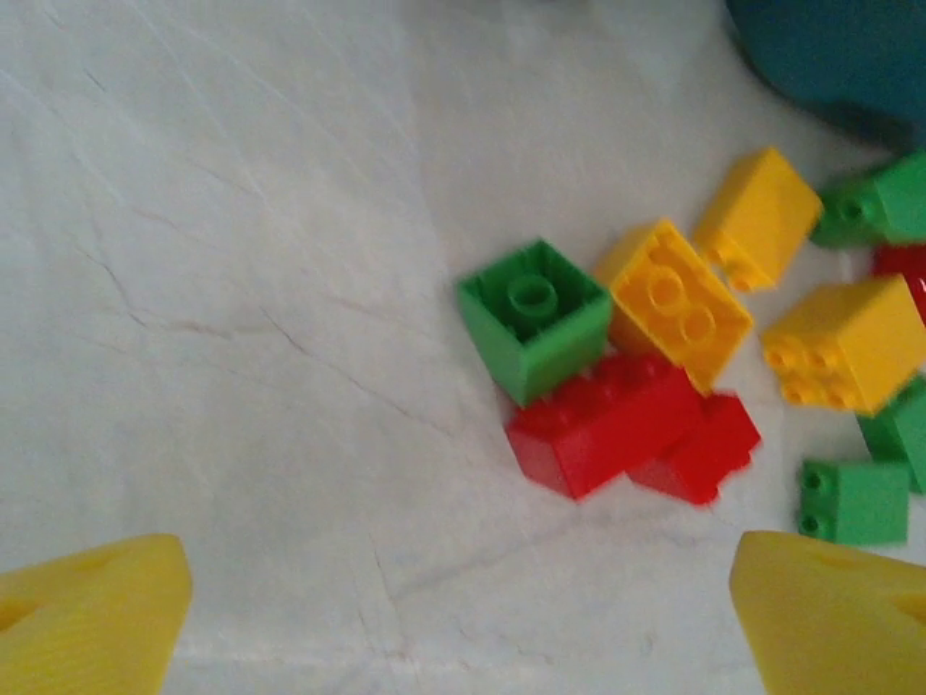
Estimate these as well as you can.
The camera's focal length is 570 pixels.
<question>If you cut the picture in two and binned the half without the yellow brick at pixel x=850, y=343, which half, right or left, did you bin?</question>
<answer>left</answer>
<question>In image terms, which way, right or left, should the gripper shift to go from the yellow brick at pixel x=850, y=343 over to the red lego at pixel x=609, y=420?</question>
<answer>left</answer>
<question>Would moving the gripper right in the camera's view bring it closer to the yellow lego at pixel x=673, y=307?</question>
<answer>yes</answer>
